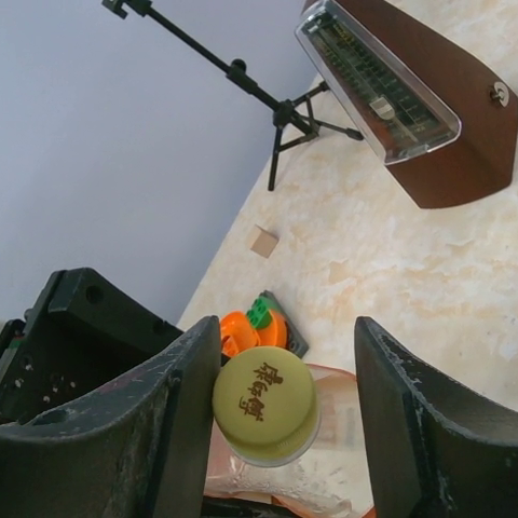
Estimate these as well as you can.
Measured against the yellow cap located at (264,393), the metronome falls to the right in the image.
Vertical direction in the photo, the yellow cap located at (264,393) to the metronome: up.
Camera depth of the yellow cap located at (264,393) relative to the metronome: closer.
